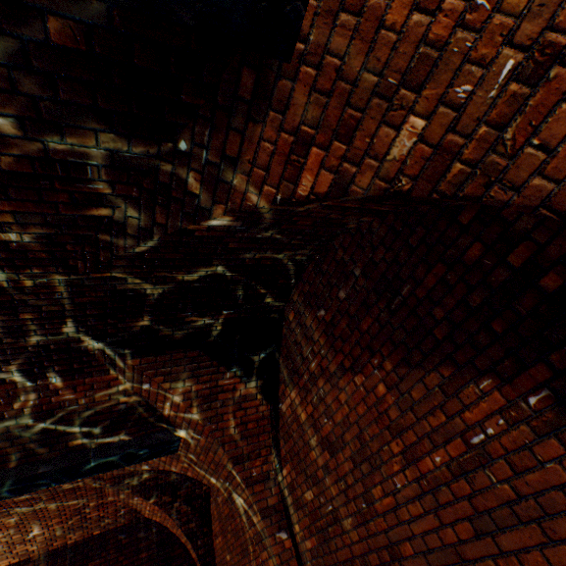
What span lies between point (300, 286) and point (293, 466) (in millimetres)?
2150

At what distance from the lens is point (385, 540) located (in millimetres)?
2515

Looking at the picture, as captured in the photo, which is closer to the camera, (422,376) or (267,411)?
(422,376)

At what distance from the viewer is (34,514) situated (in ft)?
18.5

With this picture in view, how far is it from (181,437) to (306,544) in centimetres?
197

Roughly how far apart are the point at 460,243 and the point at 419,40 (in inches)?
43.1

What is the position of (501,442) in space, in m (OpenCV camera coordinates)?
(1.18, 0.86, 1.74)

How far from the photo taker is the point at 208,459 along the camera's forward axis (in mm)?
4359

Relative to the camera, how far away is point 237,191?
1931 millimetres

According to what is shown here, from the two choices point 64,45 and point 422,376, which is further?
point 422,376

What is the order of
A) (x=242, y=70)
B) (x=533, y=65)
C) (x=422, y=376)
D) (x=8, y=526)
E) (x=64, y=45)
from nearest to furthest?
(x=533, y=65) → (x=64, y=45) → (x=242, y=70) → (x=422, y=376) → (x=8, y=526)

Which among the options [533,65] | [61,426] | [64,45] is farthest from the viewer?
[61,426]

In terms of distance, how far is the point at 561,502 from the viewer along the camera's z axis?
4.99 ft

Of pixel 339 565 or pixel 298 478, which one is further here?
pixel 298 478

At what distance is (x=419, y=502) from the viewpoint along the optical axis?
222 centimetres

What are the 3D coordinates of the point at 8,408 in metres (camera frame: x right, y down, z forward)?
(-2.73, 1.24, 3.09)

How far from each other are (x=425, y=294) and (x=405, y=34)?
145 centimetres

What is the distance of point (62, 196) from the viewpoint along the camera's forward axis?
188 cm

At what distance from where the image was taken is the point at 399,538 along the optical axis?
2390 millimetres

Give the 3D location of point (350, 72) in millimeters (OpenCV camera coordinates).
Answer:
(305, -959, 1413)

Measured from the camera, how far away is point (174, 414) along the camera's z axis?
3.95 metres

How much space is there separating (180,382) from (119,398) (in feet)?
2.39

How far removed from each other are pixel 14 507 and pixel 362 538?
5.82 meters
